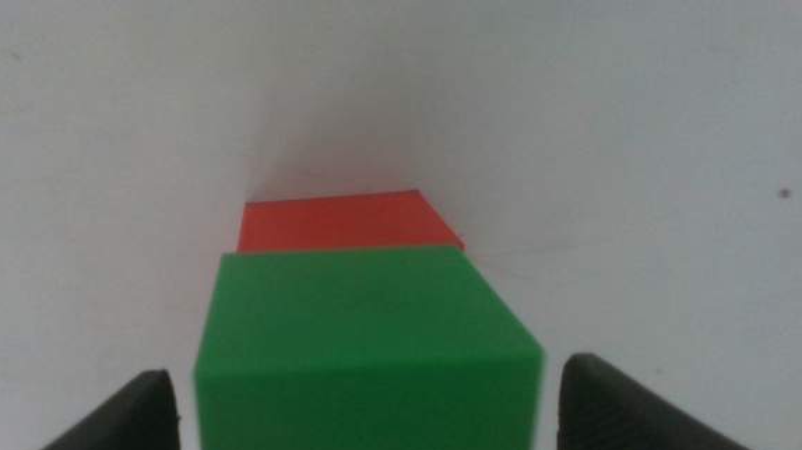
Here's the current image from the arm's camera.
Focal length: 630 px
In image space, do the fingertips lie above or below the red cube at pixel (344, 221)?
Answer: below
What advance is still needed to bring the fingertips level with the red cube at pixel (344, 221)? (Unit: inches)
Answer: 1.7
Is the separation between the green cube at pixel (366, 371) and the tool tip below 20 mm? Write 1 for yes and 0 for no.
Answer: 0
